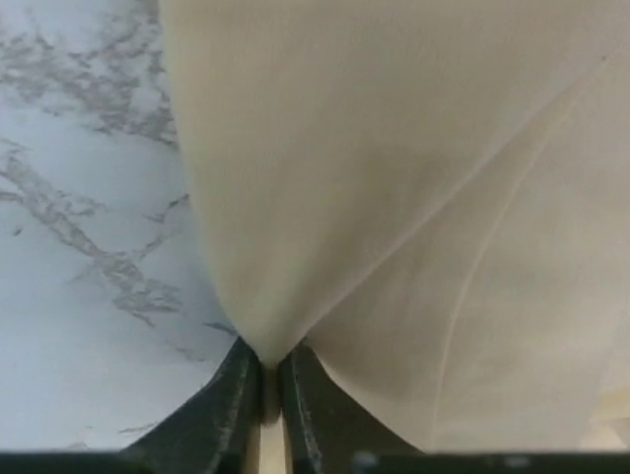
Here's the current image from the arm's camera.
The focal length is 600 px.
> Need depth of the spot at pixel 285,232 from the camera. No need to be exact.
0.13 m.
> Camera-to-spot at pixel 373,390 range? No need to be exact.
0.17 m.
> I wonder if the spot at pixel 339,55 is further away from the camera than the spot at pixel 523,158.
No.
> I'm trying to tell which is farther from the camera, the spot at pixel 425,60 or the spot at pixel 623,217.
The spot at pixel 623,217.
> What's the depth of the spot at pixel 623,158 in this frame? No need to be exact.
0.13 m.
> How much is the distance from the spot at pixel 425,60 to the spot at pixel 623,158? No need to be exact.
0.06 m.
